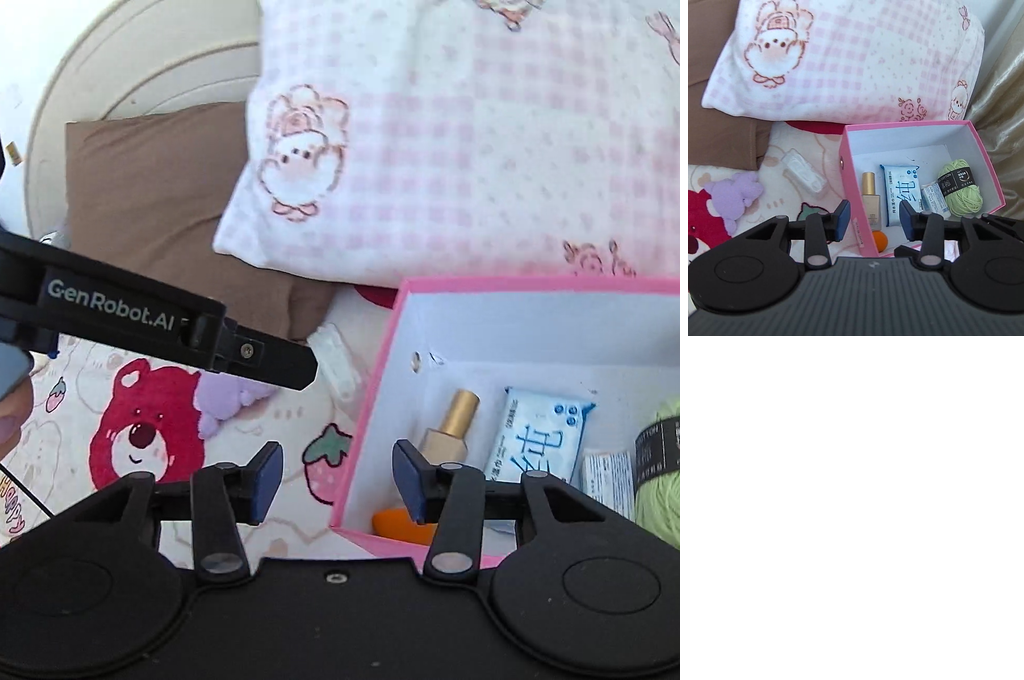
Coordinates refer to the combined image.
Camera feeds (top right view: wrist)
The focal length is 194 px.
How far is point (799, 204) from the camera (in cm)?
32.3
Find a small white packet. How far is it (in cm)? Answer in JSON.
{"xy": [934, 199], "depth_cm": 37.7}
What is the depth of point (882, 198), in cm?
37.4
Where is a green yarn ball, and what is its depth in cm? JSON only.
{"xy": [963, 191], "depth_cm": 35.5}
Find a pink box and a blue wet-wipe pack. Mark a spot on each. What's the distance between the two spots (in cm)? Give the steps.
Pink box: at (990, 165), depth ≈ 35.4 cm
Blue wet-wipe pack: at (902, 194), depth ≈ 36.9 cm
Offset in the image plane ≈ 19.7 cm
Depth offset = 36.9 − 35.4 = 1.5 cm
Distance = √(offset in the image plane² + depth offset²) = √(19.7² + 1.5²) = 19.8 cm
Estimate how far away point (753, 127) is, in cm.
29.5
